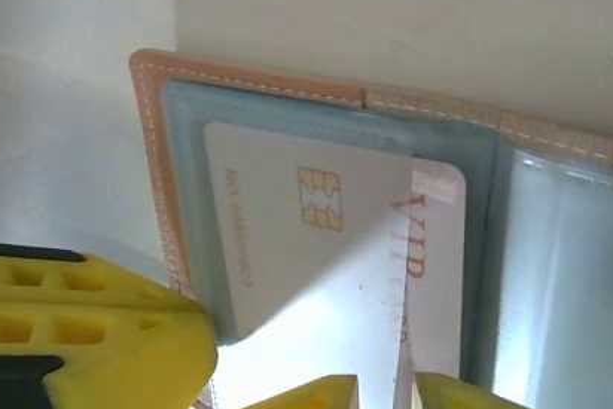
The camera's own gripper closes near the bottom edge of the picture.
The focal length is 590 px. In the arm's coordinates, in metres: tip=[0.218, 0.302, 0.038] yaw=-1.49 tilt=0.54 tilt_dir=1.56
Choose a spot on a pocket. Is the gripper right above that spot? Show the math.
Pocket: pixel (308, 253)
Spot straight below the gripper: (427, 353)
Gap right in the picture: about -0.026 m
Gap up in the picture: about 0.013 m
Picture right, in the arm's axes = (cos(yaw), sin(yaw)) = (cos(-1.49), sin(-1.49)) = (0.081, -0.997)
Picture up, in the arm's axes = (-sin(yaw), cos(yaw)) = (0.997, 0.081)
Move = gap right * picture right + gap up * picture up = -0.026 * (0.081, -0.997) + 0.013 * (0.997, 0.081) = (0.011, 0.027) m
Goal = tip + move = (0.218, 0.302) + (0.011, 0.027) = (0.229, 0.329) m
Length of the move = sqrt(0.011^2 + 0.027^2) = 0.029 m
Lined up (within 0.02 m)? 0.029 >= 0.02, so no
